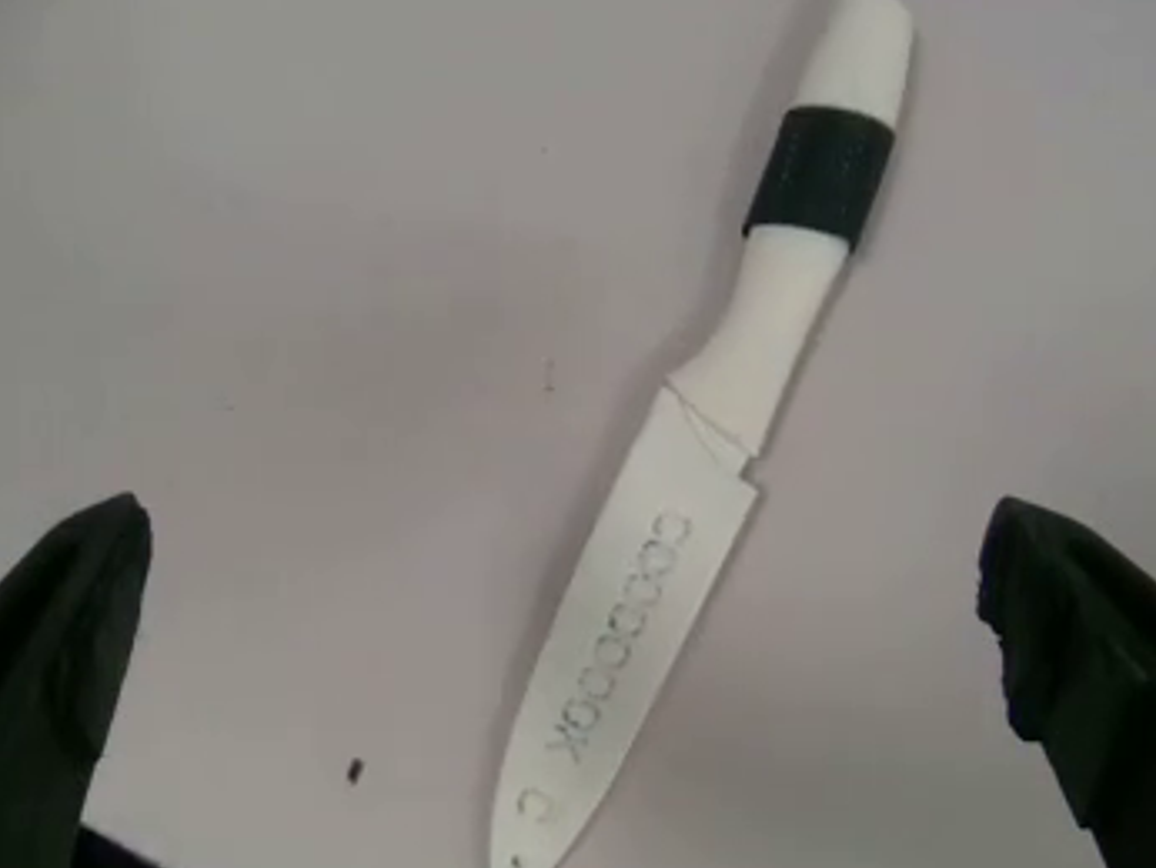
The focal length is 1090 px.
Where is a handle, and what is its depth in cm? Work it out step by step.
Location: (823, 171)
Edge pixels: (755, 192), (856, 235)
Apparent size = √((856 - 755)² + (235 - 192)²) = 110 px
Real size ≈ 2.1 cm
Distance from the camera = focal length · real size / apparent size = 1090 · 2.1 / 110 = 20.8 cm
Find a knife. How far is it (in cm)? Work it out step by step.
Location: (659, 542)
Edge pixels: (646, 428), (743, 472)
Apparent size = √((743 - 646)² + (472 - 428)²) = 107 px
Real size ≈ 2.1 cm
Distance from the camera = focal length · real size / apparent size = 1090 · 2.1 / 107 = 21.4 cm
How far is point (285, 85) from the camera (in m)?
0.236
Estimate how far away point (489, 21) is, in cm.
23.1
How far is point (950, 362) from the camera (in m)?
0.213
